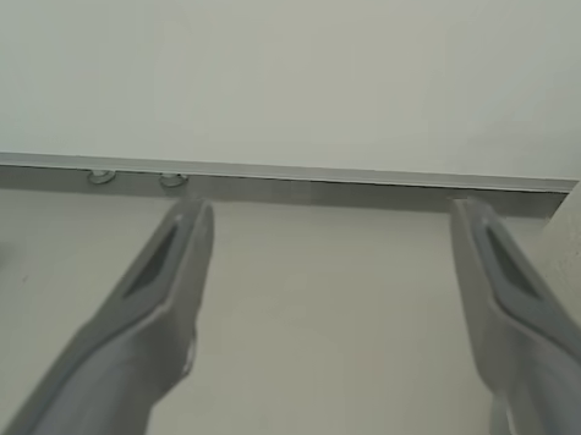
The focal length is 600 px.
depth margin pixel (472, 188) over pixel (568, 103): 97 mm
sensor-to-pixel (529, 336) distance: 79 mm
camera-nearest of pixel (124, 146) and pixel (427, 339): pixel (427, 339)
